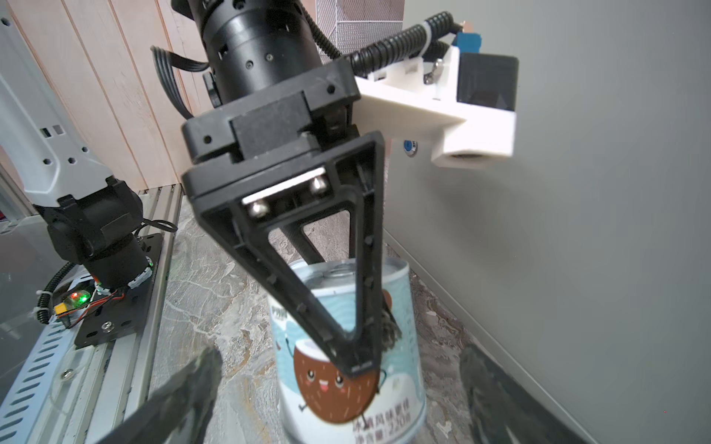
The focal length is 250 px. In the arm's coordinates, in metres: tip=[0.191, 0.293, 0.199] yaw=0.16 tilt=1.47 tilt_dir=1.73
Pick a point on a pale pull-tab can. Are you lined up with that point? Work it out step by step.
Pale pull-tab can: at (337, 400)
Spot straight below the gripper: (335, 359)
Gap right in the picture ≈ 0.000 m
Gap up in the picture ≈ -0.007 m
Picture right, in the arm's axes = (cos(yaw), sin(yaw)) = (cos(0.16), sin(0.16)) = (0.987, 0.159)
Picture up, in the arm's axes = (-sin(yaw), cos(yaw)) = (-0.159, 0.987)
Move = gap right × picture right + gap up × picture up = 0.000 × (0.987, 0.159) + (-0.007) × (-0.159, 0.987) = (0.001, -0.007) m
New position = tip + move = (0.191, 0.293) + (0.001, -0.007) = (0.192, 0.286) m
Length of the move = √(0.001² + (-0.007)²) = 0.007 m
Lined up (within 0.02 m)? 0.007 < 0.02, so yes
